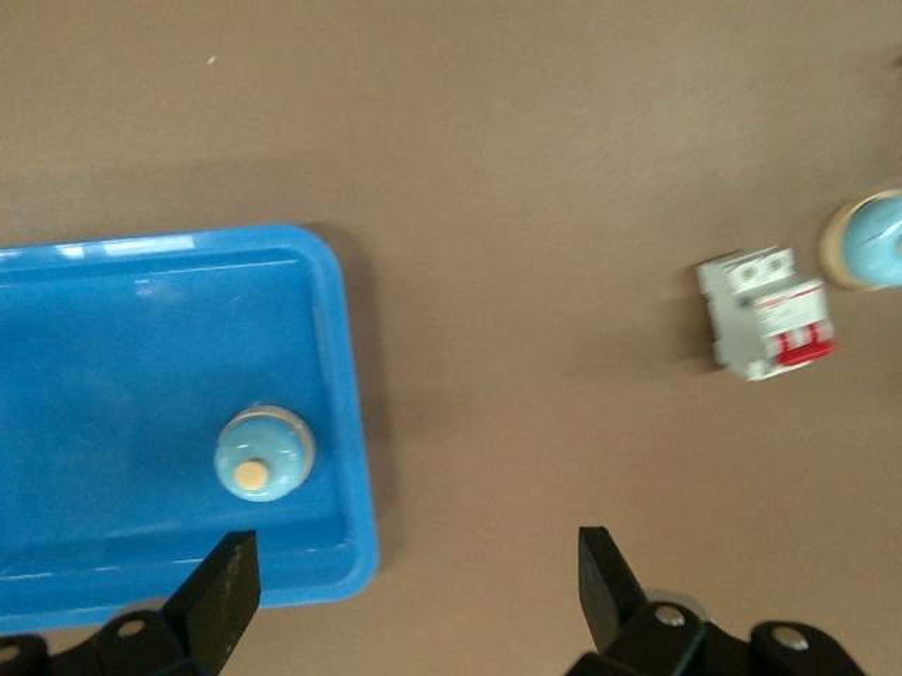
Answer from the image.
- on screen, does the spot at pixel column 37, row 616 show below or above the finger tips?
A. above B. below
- B
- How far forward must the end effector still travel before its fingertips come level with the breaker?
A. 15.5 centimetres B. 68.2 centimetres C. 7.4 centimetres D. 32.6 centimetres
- A
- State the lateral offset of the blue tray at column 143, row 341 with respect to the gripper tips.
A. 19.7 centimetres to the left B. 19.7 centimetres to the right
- A
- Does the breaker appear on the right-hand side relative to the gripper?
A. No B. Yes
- B
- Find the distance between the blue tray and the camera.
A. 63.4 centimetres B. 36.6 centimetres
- B
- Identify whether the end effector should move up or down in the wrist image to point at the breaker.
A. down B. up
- B
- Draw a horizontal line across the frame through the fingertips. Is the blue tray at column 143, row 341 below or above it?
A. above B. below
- A
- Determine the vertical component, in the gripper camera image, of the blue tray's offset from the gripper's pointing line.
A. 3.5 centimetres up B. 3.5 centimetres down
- A
